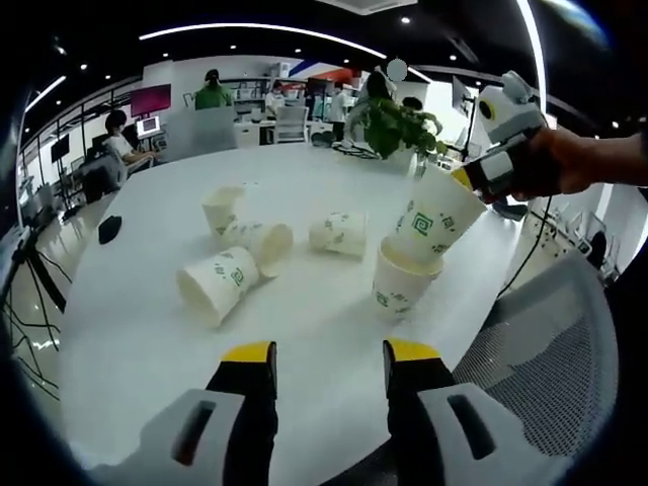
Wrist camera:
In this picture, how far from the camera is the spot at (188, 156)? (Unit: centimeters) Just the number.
99.0

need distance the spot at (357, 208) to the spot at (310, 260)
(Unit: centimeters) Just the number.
21.8

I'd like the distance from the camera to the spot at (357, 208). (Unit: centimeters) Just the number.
48.7

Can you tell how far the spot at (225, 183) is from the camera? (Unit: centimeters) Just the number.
54.3

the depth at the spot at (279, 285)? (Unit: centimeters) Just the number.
27.4

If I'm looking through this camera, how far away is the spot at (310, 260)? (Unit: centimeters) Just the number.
32.1

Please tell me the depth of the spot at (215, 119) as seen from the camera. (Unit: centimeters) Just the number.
102.7

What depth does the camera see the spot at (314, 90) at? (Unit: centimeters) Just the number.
326.6

